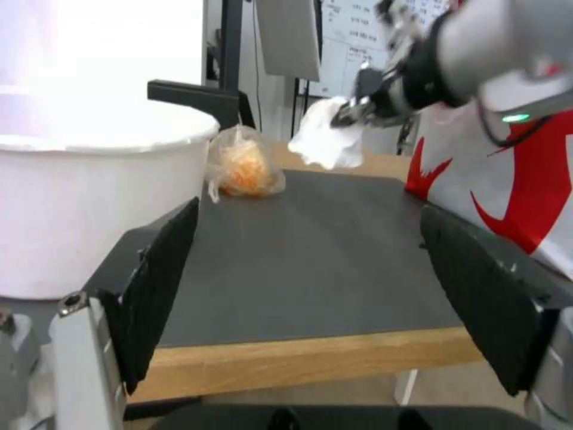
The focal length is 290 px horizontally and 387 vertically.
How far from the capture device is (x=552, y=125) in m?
0.324

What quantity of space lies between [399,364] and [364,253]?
0.379 feet

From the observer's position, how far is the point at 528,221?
0.359 m

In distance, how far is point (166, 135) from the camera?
1.133ft

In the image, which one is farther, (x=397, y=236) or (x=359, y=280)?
(x=397, y=236)

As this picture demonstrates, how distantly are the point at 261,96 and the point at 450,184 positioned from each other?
2673 mm

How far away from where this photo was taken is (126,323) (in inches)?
3.11

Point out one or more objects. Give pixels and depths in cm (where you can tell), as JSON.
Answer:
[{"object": "tissue", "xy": [327, 141]}, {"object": "dark grey mat", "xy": [311, 251], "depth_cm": 34.1}]

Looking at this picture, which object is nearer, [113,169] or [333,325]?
[113,169]

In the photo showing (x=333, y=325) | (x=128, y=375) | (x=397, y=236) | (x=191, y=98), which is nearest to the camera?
(x=128, y=375)

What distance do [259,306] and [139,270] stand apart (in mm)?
176

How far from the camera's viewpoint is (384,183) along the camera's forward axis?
0.622 metres

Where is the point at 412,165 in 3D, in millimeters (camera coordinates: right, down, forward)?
(248, -75, 569)

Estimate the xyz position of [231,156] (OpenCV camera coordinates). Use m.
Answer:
(-0.077, -0.064, 0.414)

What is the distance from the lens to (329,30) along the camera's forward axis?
9.181 feet

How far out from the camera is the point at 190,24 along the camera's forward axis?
0.721 meters

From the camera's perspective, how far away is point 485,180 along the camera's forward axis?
0.408 metres

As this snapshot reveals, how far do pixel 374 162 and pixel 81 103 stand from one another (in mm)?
664
